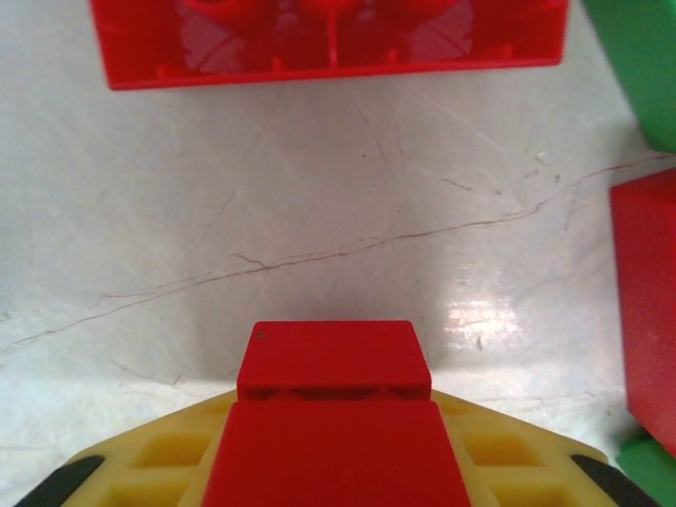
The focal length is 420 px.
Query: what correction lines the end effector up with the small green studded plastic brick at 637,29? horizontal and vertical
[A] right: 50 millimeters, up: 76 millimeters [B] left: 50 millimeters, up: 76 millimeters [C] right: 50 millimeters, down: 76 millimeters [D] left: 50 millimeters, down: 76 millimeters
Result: A
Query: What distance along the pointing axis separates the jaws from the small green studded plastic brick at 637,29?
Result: 10 millimeters
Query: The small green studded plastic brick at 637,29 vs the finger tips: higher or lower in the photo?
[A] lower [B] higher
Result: B
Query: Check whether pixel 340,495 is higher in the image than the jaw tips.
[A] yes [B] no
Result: B
